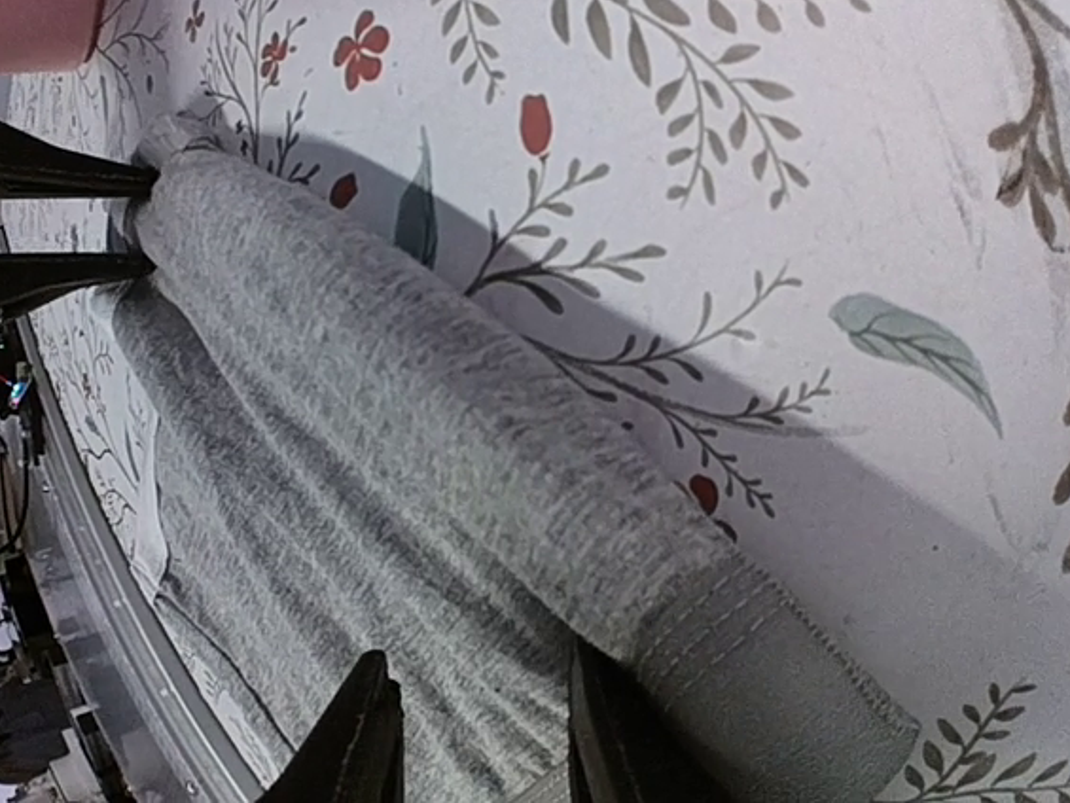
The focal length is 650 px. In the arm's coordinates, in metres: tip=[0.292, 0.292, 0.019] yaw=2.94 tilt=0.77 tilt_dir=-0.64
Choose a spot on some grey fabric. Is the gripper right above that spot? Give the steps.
Grey fabric: at (387, 480)
Where the gripper would land: (525, 647)
Offset right in the picture: about -0.032 m
Offset up in the picture: about 0.023 m
Picture right, in the arm's axes = (cos(yaw), sin(yaw)) = (cos(2.94), sin(2.94)) = (-0.980, 0.200)
Picture up, in the arm's axes = (-sin(yaw), cos(yaw)) = (-0.200, -0.980)
Move = offset right * picture right + offset up * picture up = -0.032 * (-0.980, 0.200) + 0.023 * (-0.200, -0.980) = (0.027, -0.029) m
New position = tip + move = (0.292, 0.292) + (0.027, -0.029) = (0.319, 0.263) m
Distance to move = sqrt(0.027^2 + (-0.029)^2) = 0.040 m
Lined up (within 0.02 m)? 0.040 >= 0.02, so no
